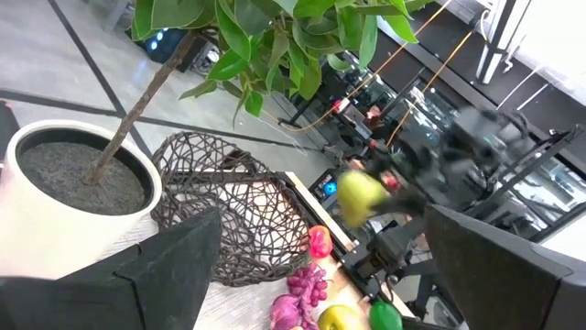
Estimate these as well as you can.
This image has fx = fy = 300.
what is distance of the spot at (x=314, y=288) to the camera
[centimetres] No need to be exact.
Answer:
Close to 54 centimetres.
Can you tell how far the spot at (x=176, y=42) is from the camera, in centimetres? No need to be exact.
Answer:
Around 261 centimetres.
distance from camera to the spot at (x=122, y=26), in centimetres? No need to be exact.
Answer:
It's 272 centimetres away.
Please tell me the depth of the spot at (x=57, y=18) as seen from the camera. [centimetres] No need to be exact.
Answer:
Depth: 222 centimetres.
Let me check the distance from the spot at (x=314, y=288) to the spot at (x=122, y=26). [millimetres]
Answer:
~3131 millimetres
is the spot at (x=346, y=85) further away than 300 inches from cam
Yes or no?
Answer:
No
